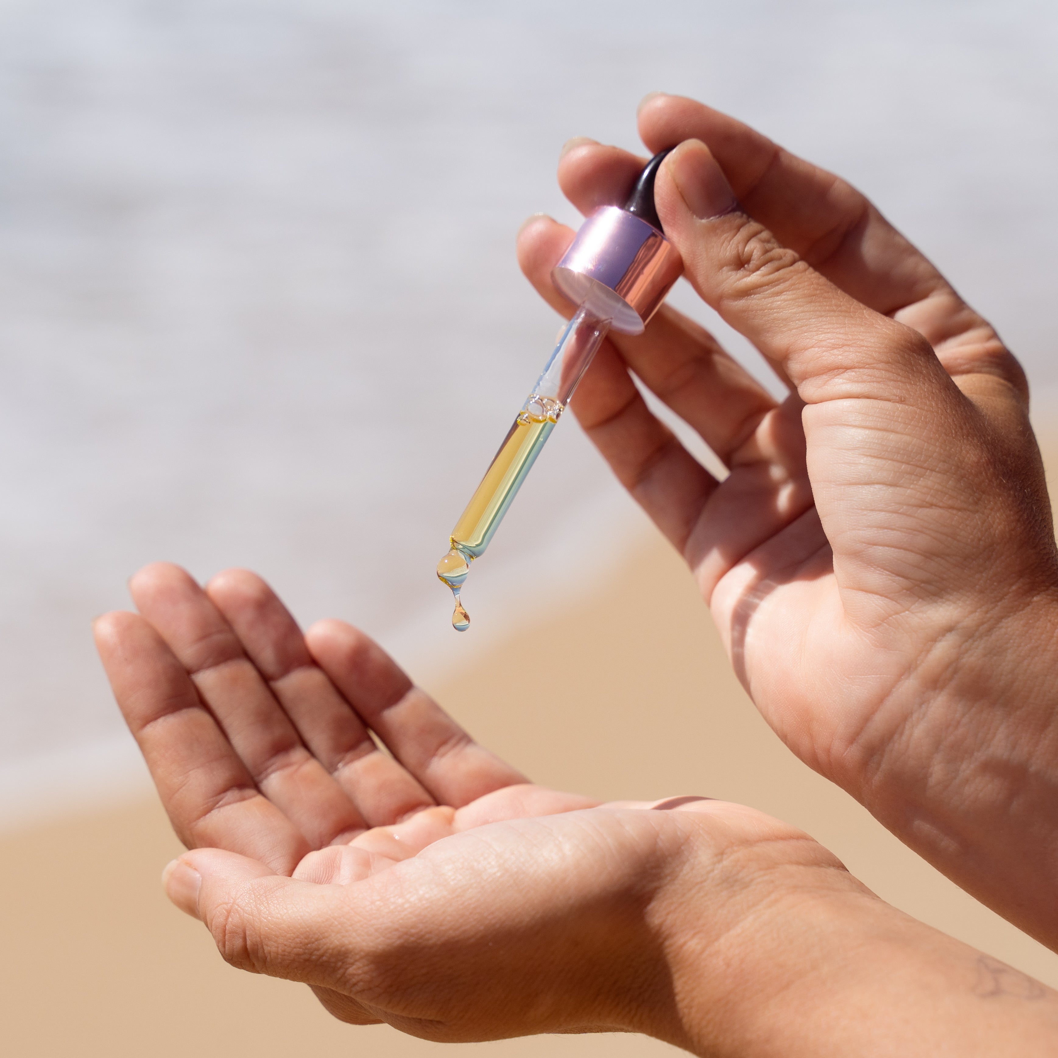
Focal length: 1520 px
> Measure longest side of the glass pipette tube. In centimeters, please.
about 6.8 cm
> Give an estimate of the overall length of the glass dropper pipette. In centimeters, please.
about 10.4 cm
> Could you tell me the width of the glass pipette tube (centimeters)?
about 0.7 cm
> Measure the black rubber dropper bulb at pixel 647,192 to the glass pipette tube at pixel 520,451, straight line. In centimeters, please.
about 5.8 cm
